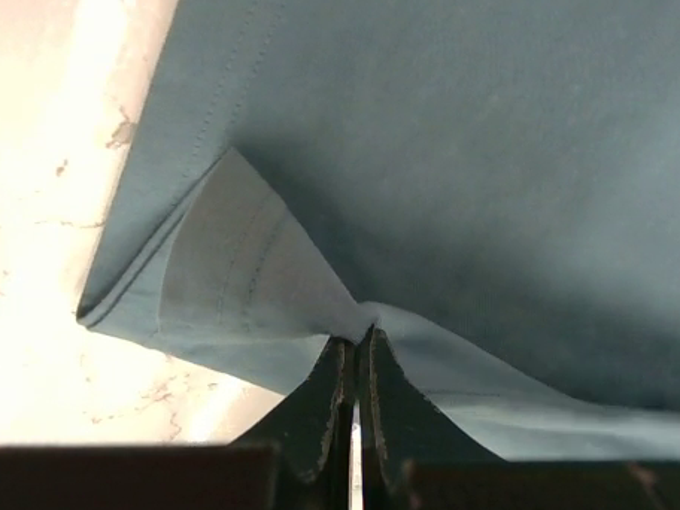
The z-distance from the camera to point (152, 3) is 14.7 centimeters.
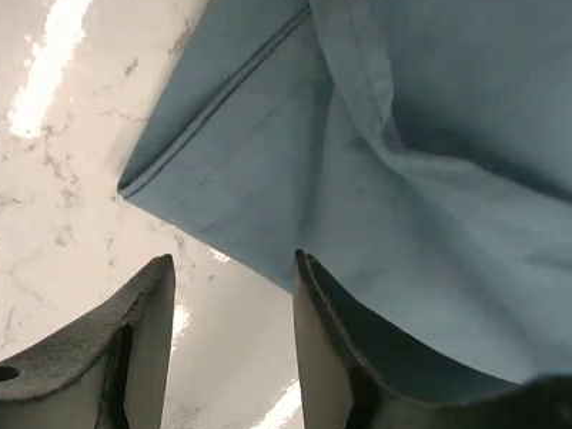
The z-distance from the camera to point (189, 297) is 25.8 centimeters.
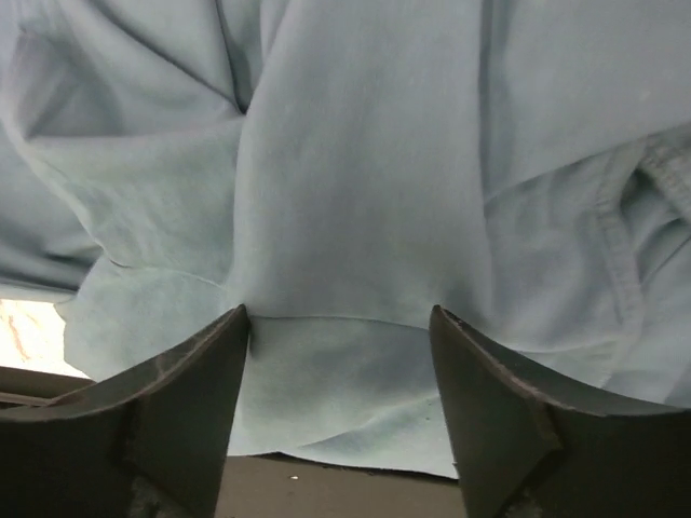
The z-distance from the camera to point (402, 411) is 17.4 centimeters.
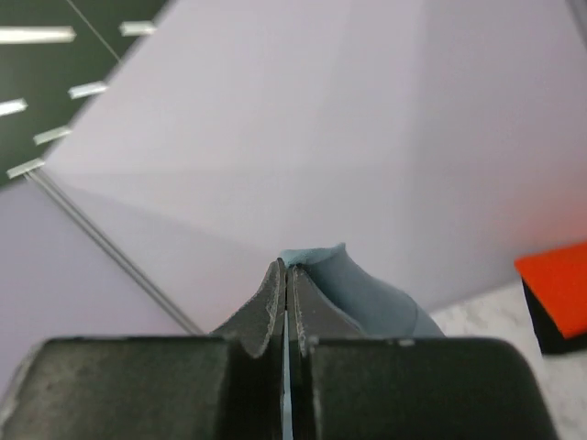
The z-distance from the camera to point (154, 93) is 78.1 centimeters.
